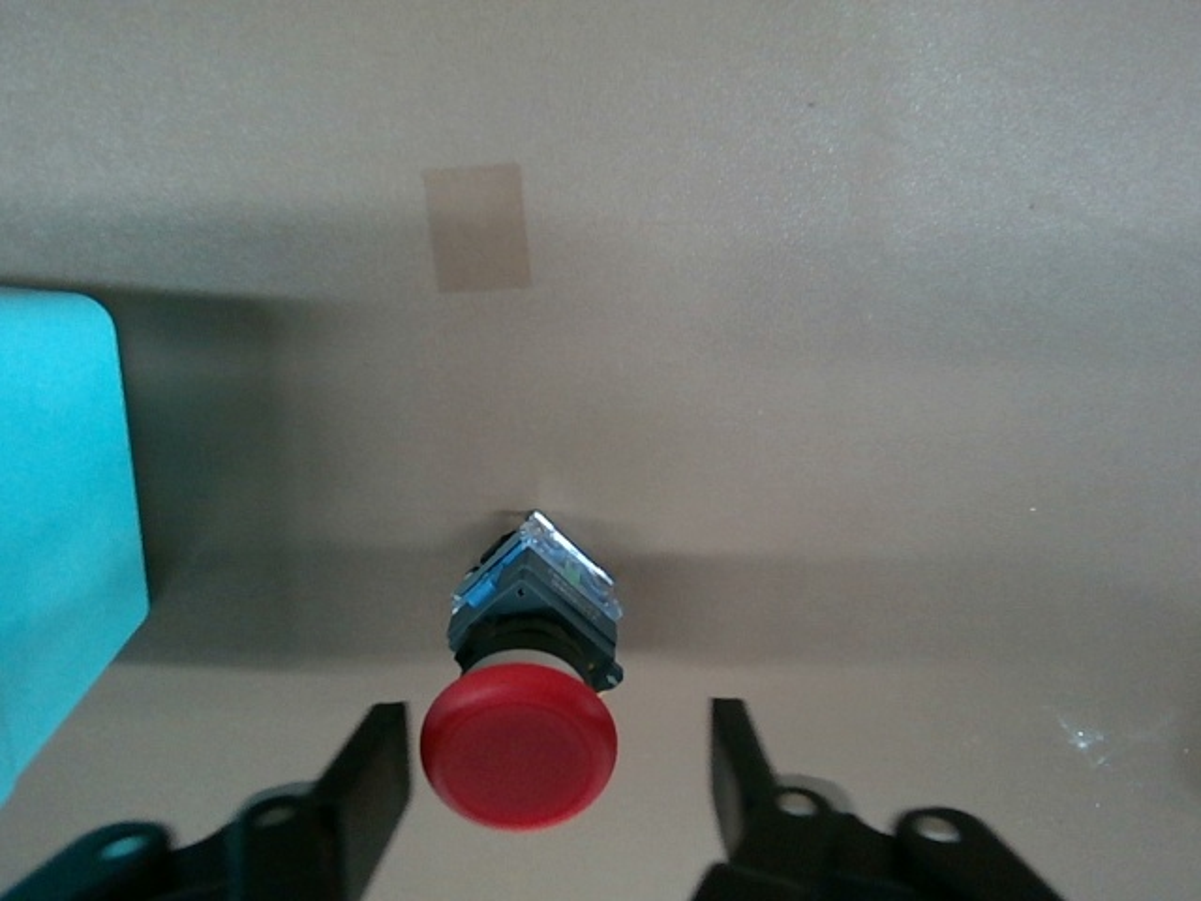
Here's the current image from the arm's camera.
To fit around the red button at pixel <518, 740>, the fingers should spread 0.037 meters.
